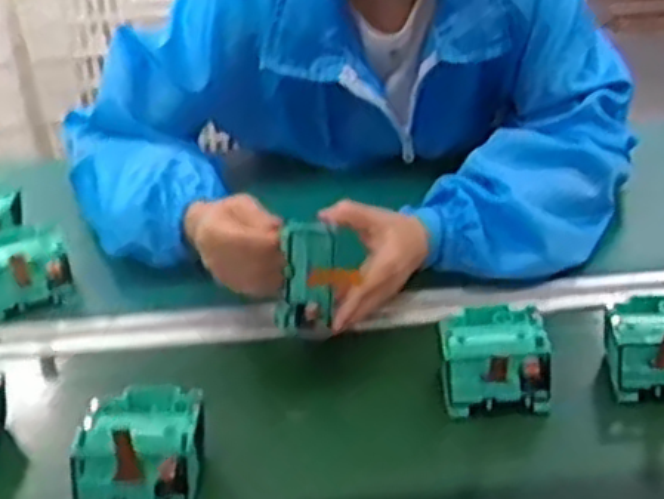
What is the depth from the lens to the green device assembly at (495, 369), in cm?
66.9
